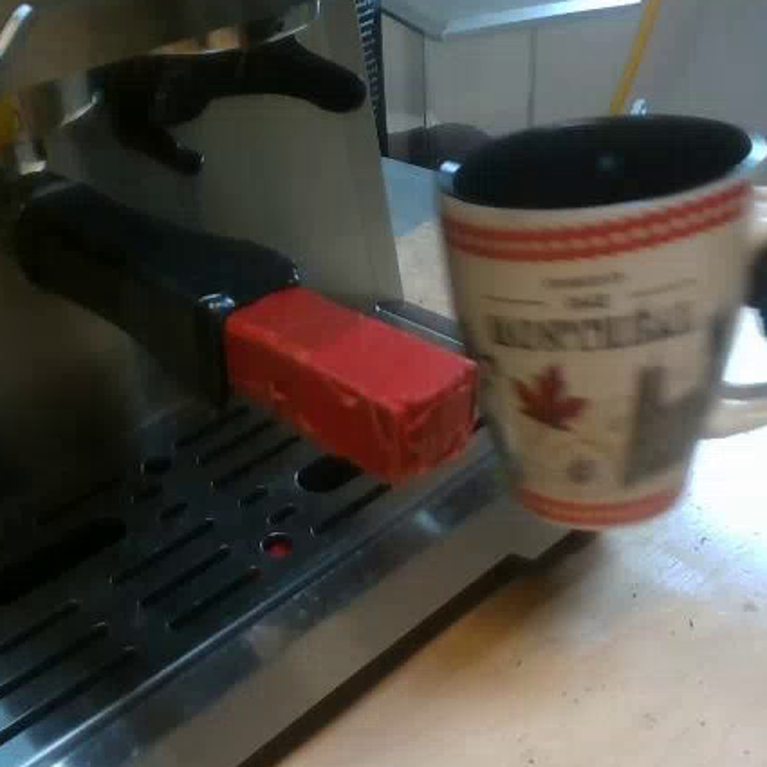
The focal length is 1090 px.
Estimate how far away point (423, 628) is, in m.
0.40
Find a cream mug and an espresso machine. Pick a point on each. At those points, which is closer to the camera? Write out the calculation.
Cream mug: at (607, 237), depth ≈ 24.9 cm
Espresso machine: at (6, 453), depth ≈ 38.5 cm
Comparison: 24.9 < 38.5
Answer: cream mug
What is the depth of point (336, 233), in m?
0.47
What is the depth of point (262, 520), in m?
0.36
